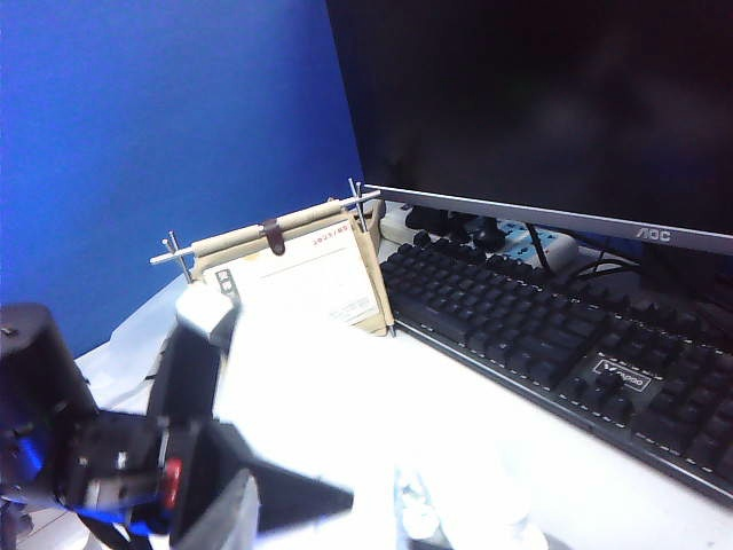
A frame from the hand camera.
> Tell me the distance from the viewpoint to the monitor @ (550, 127).
16.4 inches
> How far is the tissue @ (322, 391) from where the picture was taken?
11.0 inches
> camera distance: point (432, 221) less than point (538, 454)? Return a boolean.
False
> Depth estimate for the black keyboard @ (538, 332), please.
18.9 inches
